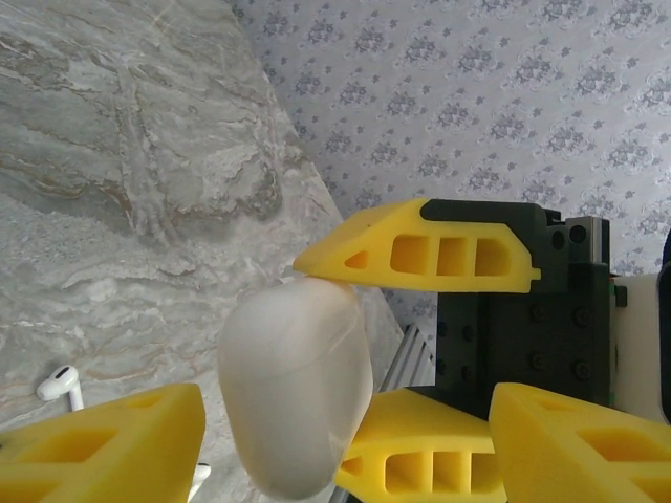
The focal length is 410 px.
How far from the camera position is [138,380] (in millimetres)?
300

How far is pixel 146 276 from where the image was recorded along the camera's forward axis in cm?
34.0

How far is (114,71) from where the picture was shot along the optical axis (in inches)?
15.64

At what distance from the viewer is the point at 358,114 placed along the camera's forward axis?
71.8cm

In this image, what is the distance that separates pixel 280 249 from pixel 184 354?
8.10 inches

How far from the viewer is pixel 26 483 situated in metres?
0.055

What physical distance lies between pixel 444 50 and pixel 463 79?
5.4 centimetres

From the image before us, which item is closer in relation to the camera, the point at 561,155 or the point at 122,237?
the point at 122,237

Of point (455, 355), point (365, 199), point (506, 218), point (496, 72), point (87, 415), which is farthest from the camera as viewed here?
point (365, 199)

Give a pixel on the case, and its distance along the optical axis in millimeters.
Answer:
[299,388], 86 millimeters

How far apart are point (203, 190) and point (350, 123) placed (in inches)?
14.56

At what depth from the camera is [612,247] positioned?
64.3 cm

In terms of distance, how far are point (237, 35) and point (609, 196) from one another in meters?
0.631

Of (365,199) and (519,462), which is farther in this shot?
(365,199)

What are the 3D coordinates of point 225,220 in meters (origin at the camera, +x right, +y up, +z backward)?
(-0.118, 0.034, -0.453)

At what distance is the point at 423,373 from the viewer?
2.411 feet

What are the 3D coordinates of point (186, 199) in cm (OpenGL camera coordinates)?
(-14.8, 5.2, -41.3)

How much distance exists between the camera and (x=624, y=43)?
56.8 centimetres
